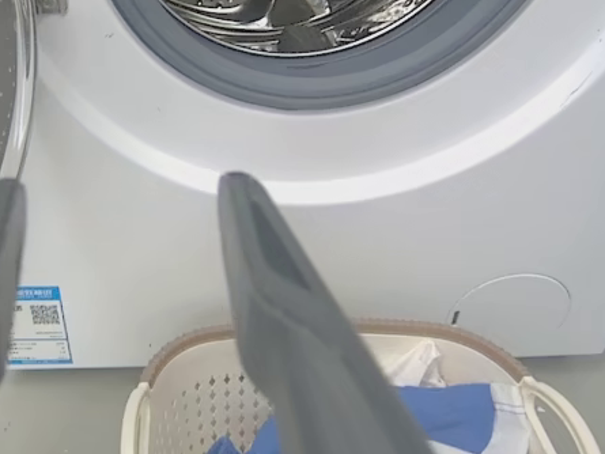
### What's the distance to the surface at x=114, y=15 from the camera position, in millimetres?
465 millimetres.

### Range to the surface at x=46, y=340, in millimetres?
It's roughly 636 millimetres from the lens.

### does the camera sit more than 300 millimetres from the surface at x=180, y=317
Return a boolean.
True

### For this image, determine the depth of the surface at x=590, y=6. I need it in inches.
20.6 inches or so.

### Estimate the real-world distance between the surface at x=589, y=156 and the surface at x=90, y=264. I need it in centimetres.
Around 42.3 centimetres.

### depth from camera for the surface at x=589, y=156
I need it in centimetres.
It's roughly 58.6 centimetres from the lens.

